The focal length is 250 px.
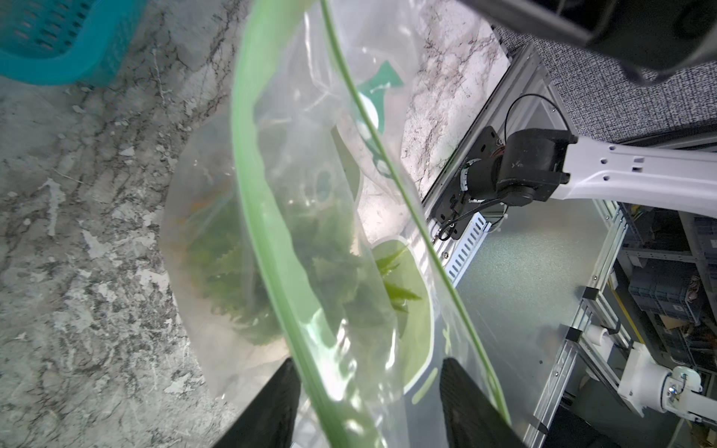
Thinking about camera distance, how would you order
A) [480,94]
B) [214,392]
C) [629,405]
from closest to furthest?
[214,392], [480,94], [629,405]

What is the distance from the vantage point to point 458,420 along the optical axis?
0.077 meters

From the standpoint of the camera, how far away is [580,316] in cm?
61.6

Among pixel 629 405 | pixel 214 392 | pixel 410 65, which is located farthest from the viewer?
pixel 629 405

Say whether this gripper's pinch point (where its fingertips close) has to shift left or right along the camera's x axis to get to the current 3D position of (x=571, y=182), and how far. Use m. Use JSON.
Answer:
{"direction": "right", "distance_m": 0.236}

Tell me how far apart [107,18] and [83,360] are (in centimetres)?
27.1

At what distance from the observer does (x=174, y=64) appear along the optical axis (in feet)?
0.830

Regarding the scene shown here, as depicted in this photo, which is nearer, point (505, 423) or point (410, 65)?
point (505, 423)

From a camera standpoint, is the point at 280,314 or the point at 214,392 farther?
the point at 214,392

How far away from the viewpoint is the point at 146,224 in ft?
0.819

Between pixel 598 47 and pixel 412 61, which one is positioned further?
pixel 412 61

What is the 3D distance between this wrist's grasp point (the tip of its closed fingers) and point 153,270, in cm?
26.8

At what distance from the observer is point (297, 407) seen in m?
0.091

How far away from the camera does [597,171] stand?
0.279 metres

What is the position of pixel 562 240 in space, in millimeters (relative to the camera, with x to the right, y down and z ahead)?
(449, 27, 573)

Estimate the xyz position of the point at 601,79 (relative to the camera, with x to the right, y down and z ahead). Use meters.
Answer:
(0.455, -0.270, 0.484)

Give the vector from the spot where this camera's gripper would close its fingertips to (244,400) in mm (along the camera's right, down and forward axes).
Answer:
(-145, 141, 202)

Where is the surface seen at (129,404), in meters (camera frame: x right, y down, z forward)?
(-0.238, 0.166, 0.250)

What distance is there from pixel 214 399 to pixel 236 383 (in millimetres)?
24

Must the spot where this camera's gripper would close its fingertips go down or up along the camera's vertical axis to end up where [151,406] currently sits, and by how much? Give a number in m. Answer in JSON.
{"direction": "down", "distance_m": 0.122}

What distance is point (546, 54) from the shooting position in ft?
1.654

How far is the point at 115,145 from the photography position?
0.775 feet

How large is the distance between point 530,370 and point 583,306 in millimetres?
227

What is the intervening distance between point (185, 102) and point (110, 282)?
0.596ft

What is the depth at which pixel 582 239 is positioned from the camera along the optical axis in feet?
2.003

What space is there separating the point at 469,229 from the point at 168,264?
430 millimetres
